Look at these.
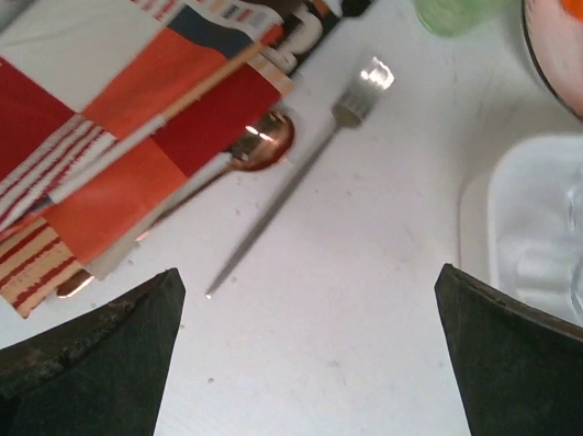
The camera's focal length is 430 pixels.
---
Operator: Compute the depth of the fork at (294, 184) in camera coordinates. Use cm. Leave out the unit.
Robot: 33.4
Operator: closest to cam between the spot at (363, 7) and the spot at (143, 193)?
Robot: spot at (143, 193)
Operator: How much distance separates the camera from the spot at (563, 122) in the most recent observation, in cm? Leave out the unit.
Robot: 36.5
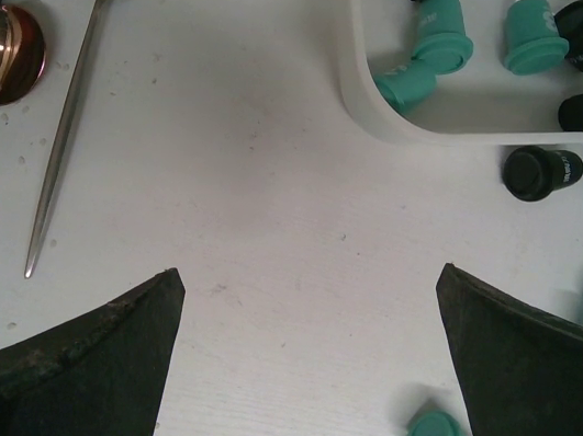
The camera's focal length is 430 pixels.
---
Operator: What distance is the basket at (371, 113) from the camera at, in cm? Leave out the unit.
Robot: 23.0
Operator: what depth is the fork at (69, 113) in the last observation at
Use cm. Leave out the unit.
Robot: 24.1
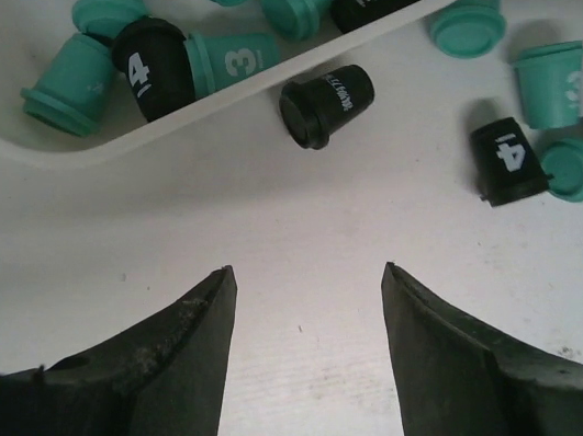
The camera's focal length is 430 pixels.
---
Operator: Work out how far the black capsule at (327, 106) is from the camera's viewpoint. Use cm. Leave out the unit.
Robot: 20.6
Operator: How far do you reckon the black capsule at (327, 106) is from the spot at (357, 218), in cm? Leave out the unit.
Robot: 6.8
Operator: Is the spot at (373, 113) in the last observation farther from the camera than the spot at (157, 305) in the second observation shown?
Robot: yes
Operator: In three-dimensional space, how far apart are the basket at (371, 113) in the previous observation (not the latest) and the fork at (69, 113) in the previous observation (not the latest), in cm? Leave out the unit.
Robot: 17.0
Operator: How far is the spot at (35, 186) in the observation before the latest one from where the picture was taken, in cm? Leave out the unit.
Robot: 24.1
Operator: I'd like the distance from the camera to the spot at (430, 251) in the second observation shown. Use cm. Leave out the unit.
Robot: 28.8
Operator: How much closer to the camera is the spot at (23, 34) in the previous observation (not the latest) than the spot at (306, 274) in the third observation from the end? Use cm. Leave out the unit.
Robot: 11.1
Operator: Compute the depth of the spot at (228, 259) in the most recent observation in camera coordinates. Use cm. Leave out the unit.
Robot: 23.5
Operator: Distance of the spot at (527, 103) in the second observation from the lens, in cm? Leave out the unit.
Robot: 30.1
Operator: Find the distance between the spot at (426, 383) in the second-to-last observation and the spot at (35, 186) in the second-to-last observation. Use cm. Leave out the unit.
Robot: 27.2
